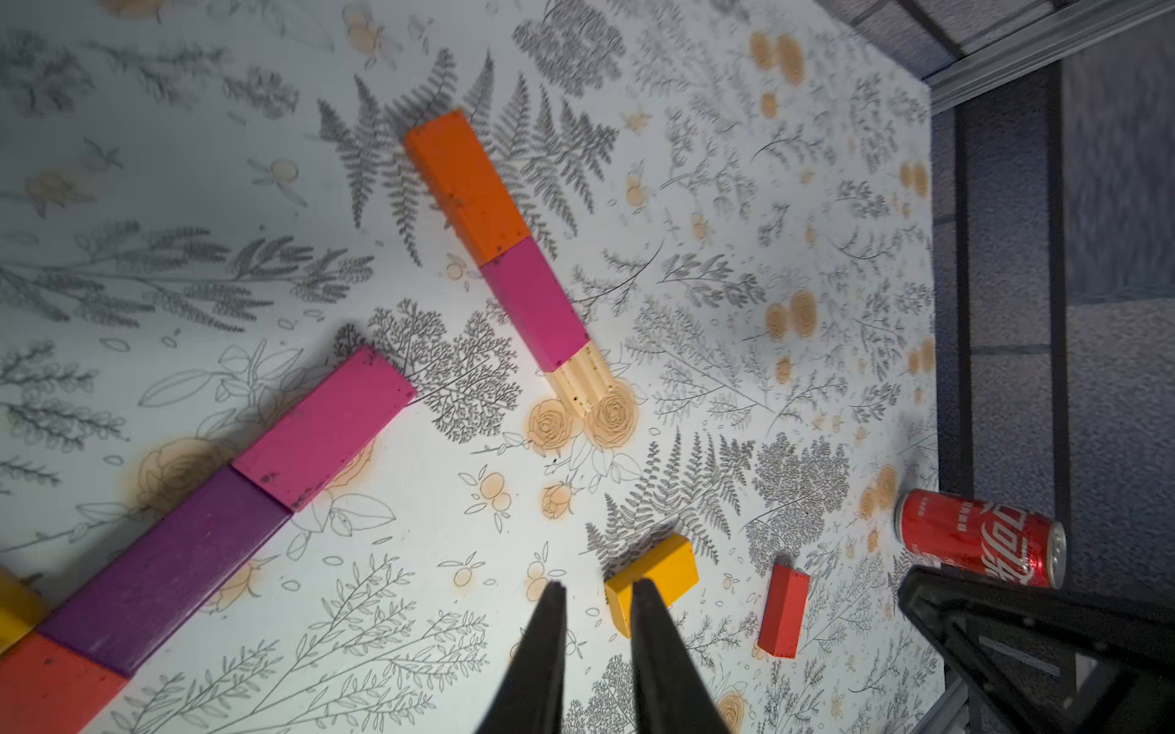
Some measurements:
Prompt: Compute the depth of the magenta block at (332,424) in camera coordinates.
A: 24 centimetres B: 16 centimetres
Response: B

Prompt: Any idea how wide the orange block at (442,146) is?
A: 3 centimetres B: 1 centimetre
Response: A

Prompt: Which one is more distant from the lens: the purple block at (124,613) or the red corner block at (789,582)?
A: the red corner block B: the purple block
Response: A

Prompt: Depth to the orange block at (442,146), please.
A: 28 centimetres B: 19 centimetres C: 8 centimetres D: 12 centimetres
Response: B

